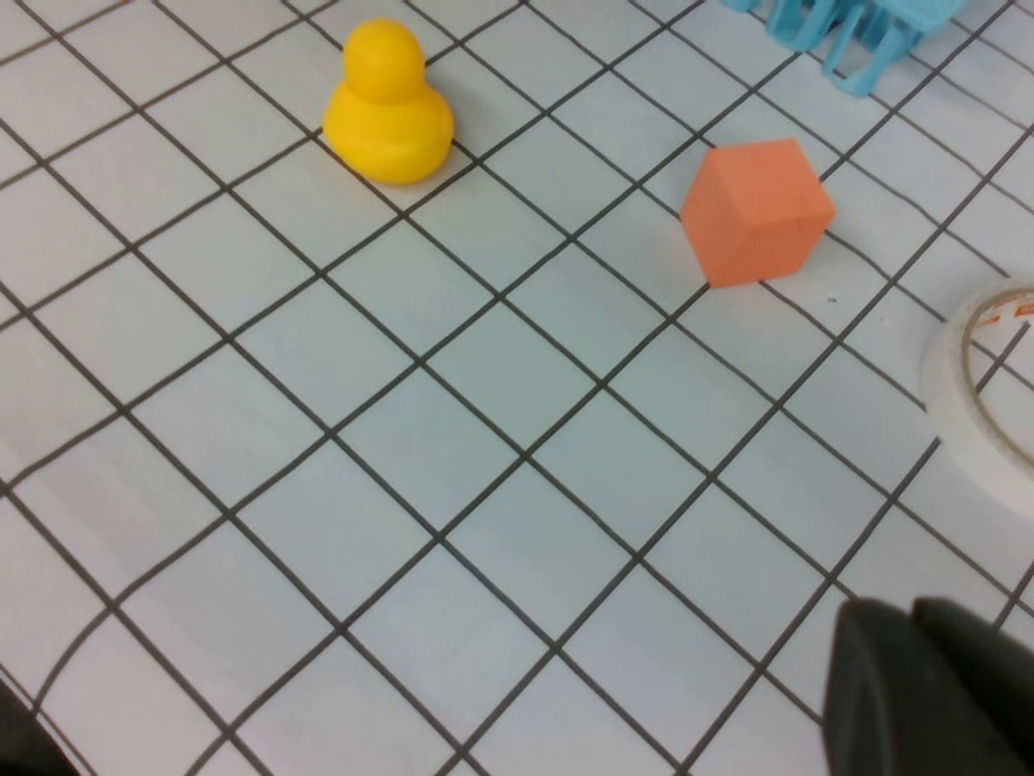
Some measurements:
> Give me the depth of the orange cube.
About 13.6 in
> Let's figure out how wide the orange cube is.
About 2.1 in
